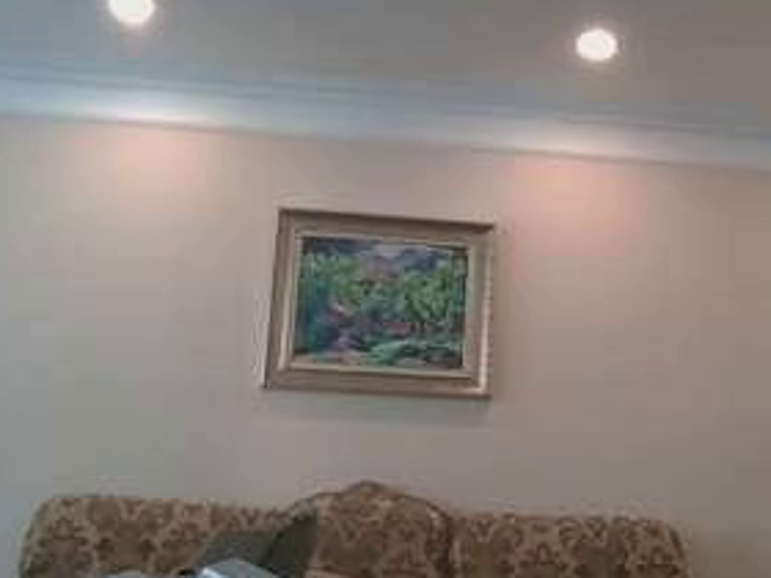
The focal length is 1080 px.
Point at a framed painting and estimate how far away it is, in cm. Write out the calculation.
Pixel: (378, 304)
Edge pixels: (271, 298), (489, 309)
Apparent size = sqrt((489 - 271)**2 + (309 - 298)**2) = 218 px
Physical size ~ 76.4 cm
Distance from the camera = focal length * physical size / apparent size = 1080 * 76.4 / 218 = 378.5 cm
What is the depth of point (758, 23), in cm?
352.1
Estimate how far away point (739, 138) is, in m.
4.220
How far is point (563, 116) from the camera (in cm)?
412.2
